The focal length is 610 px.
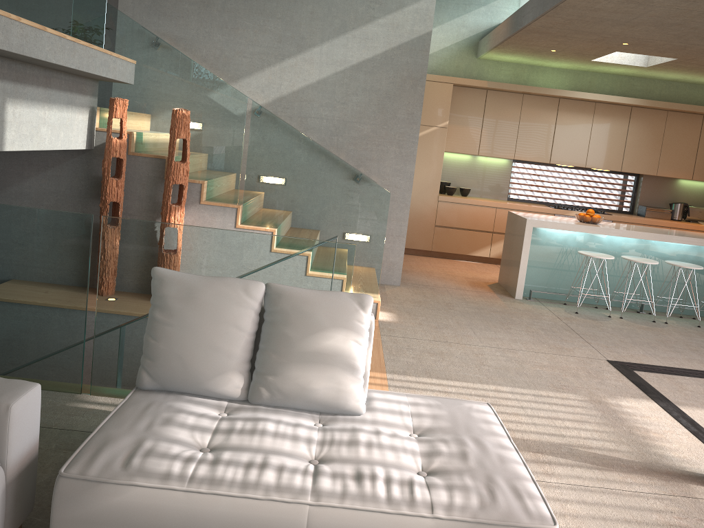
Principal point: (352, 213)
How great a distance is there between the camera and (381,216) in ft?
17.4

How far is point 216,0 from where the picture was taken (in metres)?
6.37

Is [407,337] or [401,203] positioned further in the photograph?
[401,203]

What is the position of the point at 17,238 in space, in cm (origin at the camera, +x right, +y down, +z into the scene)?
(-175, 13, 317)

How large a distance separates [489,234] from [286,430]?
682 centimetres

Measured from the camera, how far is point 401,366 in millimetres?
4232

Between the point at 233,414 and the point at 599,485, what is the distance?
5.98 ft

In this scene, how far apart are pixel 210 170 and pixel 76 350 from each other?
7.56 feet

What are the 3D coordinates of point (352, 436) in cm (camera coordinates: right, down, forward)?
(0, 84, 228)

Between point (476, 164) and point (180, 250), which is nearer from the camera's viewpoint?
point (180, 250)

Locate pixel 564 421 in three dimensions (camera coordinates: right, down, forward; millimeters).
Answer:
(1274, 1246, 3638)

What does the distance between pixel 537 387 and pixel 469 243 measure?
184 inches

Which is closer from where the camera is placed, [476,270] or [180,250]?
[180,250]

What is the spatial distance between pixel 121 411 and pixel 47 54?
92.8 inches

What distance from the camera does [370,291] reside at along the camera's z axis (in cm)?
537

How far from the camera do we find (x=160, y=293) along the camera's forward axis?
2.52 meters

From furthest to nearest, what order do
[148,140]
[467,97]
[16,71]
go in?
[467,97]
[148,140]
[16,71]

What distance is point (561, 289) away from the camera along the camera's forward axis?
6891 mm

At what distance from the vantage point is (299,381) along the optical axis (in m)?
2.46

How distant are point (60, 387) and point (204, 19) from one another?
432 cm

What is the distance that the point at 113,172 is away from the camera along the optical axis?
203 inches

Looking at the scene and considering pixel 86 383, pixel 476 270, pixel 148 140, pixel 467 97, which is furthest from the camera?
pixel 467 97

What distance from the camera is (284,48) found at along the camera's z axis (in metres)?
6.43
